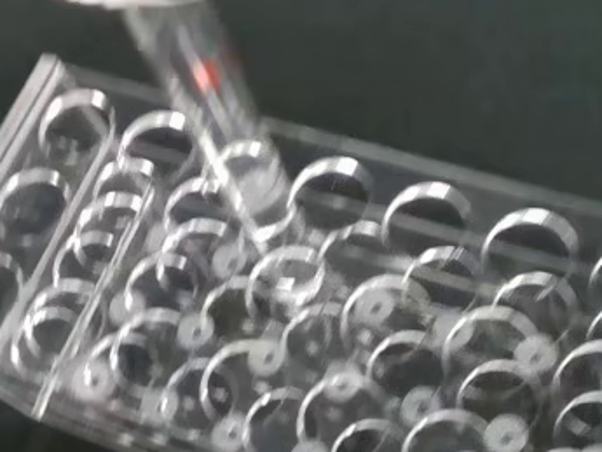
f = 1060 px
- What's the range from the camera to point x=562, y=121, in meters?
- It's about 0.320 meters away.
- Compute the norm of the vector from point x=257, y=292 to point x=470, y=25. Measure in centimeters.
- My estimate is 11.1 centimeters.
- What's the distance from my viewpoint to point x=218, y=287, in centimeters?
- Depth: 31.8 centimeters.
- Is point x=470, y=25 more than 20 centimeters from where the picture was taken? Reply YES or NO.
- YES
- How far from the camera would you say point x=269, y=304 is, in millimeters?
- The depth is 311 millimeters.
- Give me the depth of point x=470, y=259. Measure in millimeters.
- The depth is 300 millimeters.
